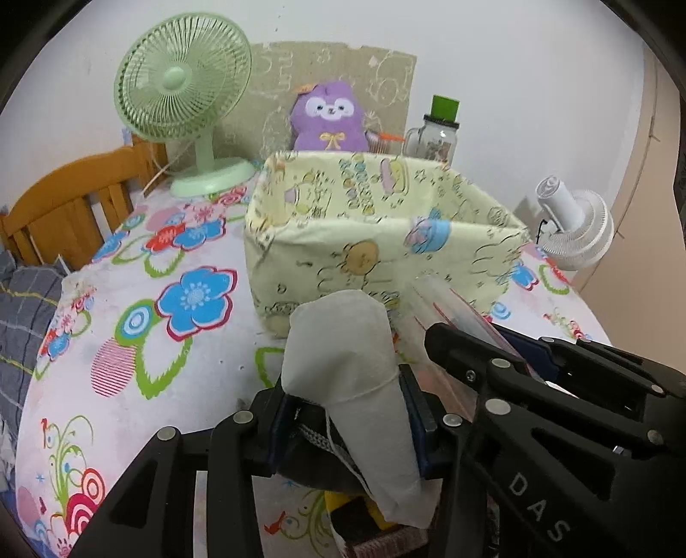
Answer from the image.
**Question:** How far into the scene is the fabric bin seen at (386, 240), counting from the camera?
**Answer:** 138mm

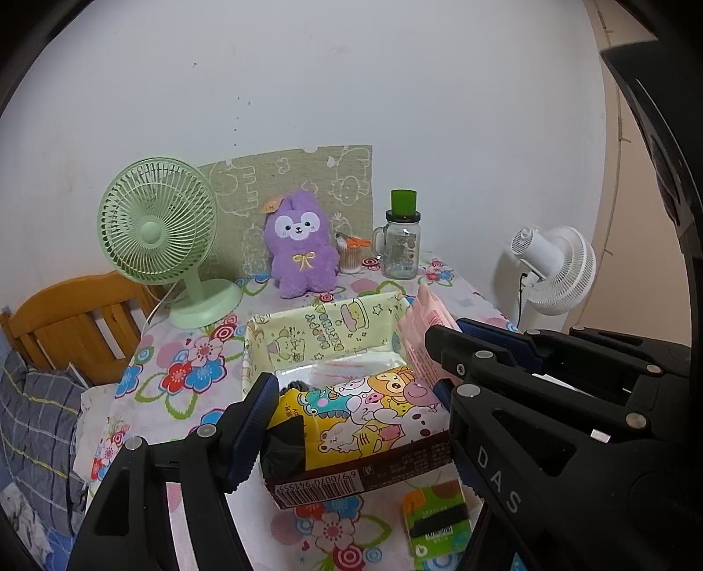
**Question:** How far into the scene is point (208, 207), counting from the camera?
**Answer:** 357mm

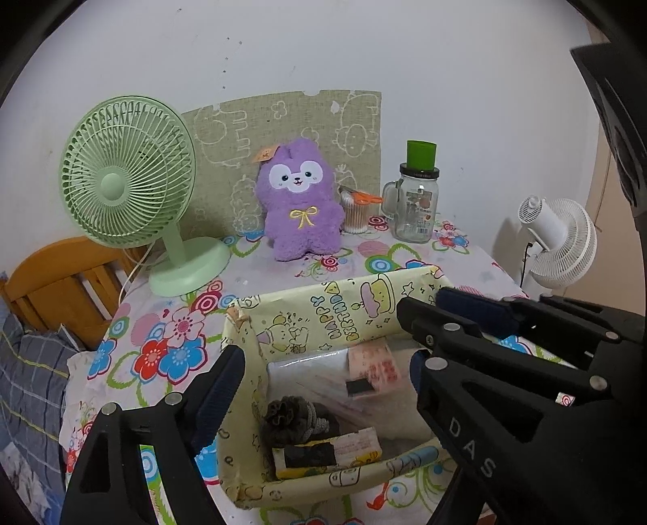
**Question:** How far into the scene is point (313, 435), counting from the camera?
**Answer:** 154mm

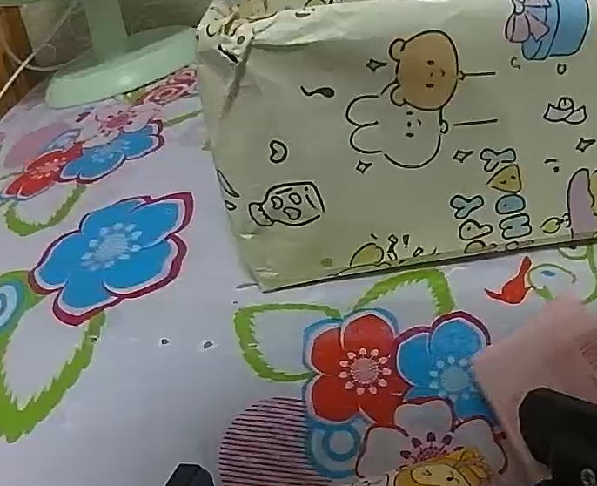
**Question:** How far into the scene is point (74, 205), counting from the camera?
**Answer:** 293mm

